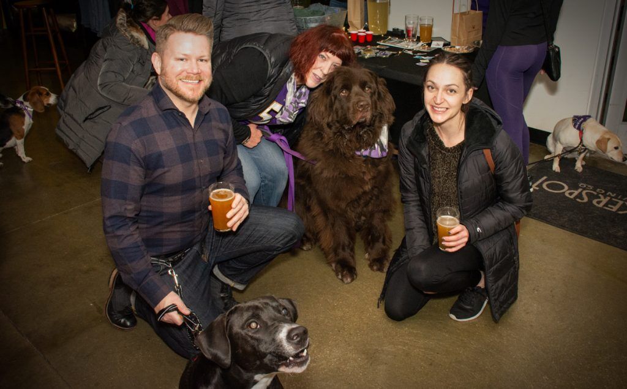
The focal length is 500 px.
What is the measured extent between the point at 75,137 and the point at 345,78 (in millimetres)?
2211

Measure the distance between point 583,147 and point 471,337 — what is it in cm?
224

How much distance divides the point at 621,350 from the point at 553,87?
105 inches

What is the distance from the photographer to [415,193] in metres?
2.57

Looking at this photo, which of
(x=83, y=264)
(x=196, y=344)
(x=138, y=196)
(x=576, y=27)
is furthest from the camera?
(x=576, y=27)

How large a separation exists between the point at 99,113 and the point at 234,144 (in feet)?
5.75

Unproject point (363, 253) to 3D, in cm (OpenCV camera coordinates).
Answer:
(32, 37, 315)

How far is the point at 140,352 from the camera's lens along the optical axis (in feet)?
7.88

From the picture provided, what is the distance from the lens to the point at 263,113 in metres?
2.85

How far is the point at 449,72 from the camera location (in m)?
2.21

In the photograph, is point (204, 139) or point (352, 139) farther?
point (352, 139)

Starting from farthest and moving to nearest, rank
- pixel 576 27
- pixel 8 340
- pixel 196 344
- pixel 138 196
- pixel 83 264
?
pixel 576 27 > pixel 83 264 > pixel 8 340 > pixel 138 196 > pixel 196 344

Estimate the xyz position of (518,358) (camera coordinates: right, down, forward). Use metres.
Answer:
(0.95, 0.76, 2.31)

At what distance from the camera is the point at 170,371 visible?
2.30 metres

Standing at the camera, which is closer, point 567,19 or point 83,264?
point 83,264

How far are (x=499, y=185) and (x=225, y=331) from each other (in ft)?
4.66

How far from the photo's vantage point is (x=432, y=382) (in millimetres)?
2197

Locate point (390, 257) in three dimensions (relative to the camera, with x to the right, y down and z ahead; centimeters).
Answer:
(48, 39, 307)

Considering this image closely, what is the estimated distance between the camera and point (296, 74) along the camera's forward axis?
109 inches

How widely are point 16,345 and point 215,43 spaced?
2.26 metres

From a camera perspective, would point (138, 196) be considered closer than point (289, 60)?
Yes

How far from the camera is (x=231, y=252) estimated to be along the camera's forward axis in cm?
252

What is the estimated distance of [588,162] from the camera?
13.5ft
